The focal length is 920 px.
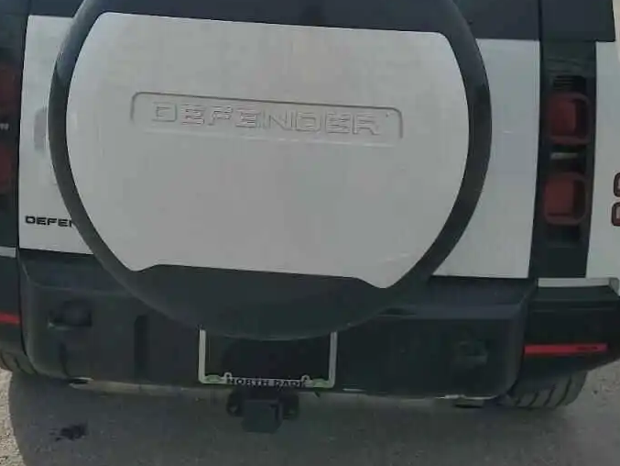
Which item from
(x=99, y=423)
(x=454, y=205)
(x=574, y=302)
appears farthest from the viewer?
(x=99, y=423)

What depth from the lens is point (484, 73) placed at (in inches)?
90.8

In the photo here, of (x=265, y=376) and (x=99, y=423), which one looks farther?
(x=99, y=423)

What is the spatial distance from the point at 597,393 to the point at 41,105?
259cm

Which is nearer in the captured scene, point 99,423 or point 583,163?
point 583,163

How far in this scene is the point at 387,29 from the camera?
215 centimetres

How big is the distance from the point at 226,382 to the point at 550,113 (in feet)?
3.89

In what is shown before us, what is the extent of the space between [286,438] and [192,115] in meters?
1.62

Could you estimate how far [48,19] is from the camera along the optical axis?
8.35 ft

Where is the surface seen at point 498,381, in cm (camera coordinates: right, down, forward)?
(55, 43, 271)

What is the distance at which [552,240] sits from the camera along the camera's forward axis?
266cm

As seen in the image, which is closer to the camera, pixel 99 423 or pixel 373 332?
pixel 373 332

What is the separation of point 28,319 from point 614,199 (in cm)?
174

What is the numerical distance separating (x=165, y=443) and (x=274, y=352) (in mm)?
954

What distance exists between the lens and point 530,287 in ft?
8.79

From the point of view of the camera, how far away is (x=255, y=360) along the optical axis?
102 inches

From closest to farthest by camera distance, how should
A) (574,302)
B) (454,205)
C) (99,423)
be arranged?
(454,205), (574,302), (99,423)

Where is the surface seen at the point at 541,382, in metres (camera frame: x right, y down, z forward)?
(0.70, 0.45, 2.84)

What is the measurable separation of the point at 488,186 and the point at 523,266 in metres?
0.27

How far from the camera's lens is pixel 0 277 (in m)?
2.74

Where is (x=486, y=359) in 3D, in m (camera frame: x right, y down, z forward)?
(0.51, 0.36, 2.68)

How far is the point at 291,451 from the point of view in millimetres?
3346

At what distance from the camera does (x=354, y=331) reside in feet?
8.55
